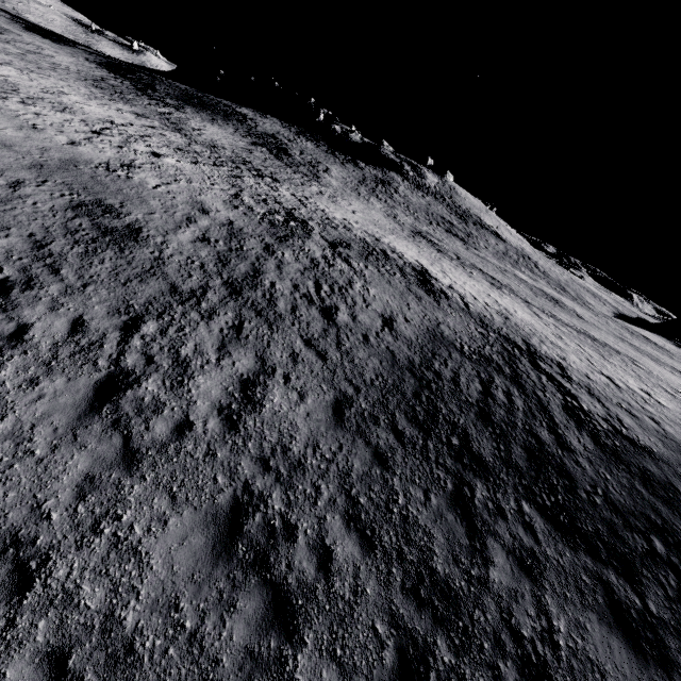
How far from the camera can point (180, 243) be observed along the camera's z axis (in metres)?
13.6

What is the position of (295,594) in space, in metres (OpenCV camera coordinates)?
(-0.82, 4.60, 6.17)

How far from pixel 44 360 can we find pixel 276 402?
210 inches

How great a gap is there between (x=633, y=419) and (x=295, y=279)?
1743 cm

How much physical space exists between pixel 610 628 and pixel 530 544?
204 centimetres

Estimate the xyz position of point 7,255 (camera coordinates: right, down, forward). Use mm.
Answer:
(-9224, -2347, 9445)

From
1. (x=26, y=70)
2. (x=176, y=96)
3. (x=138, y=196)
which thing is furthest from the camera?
(x=176, y=96)

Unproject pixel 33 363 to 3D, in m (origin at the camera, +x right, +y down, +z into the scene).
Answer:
(-6.78, 0.51, 7.52)

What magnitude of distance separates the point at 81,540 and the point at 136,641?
182cm

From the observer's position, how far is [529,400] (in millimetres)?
14250

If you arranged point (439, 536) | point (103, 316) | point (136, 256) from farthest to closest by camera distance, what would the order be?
point (136, 256) → point (103, 316) → point (439, 536)

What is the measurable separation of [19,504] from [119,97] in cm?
4733

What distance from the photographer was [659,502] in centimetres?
1166

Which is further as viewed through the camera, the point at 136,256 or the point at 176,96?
the point at 176,96

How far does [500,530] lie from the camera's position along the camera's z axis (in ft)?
28.7

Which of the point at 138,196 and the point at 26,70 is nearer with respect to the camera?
the point at 138,196

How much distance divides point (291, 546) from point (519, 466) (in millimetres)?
7843

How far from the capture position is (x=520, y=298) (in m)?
35.6

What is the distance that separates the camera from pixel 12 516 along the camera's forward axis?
18.1ft

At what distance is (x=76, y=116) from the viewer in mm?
20688

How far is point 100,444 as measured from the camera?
6.85 m

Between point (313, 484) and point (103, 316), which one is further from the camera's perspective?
point (103, 316)

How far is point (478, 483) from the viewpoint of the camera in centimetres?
971
